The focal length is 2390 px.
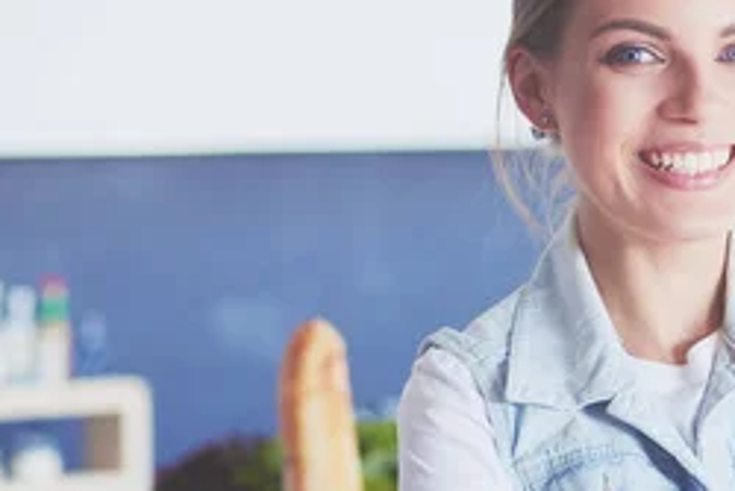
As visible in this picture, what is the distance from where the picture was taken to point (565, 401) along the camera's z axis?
144cm

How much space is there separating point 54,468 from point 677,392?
7.06 feet

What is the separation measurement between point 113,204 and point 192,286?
19 cm

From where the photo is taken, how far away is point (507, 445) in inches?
56.8

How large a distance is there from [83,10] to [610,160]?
1.96 metres

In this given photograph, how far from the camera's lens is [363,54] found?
11.3 feet

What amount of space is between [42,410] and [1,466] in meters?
0.19

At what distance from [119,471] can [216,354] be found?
0.40 metres

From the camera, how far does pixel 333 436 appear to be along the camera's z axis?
73.8 inches

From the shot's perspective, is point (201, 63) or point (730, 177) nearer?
point (730, 177)

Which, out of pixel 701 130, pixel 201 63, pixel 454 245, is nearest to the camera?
pixel 701 130

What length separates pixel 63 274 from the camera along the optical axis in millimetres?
3728

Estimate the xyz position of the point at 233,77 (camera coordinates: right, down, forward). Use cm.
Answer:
(-19, -24, 338)

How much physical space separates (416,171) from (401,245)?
13 centimetres

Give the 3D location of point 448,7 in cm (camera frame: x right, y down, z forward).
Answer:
(12, -35, 350)

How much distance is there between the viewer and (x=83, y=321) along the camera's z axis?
3.74 m

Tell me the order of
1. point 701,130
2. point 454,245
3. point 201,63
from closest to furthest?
point 701,130, point 201,63, point 454,245

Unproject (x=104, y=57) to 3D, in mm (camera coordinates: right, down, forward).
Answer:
(-363, -260, 3301)

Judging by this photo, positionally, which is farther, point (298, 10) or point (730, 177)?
point (298, 10)

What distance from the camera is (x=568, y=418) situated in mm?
1438

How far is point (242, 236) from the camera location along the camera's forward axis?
386 cm

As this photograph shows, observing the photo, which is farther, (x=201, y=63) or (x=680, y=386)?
(x=201, y=63)

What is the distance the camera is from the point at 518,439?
4.73ft
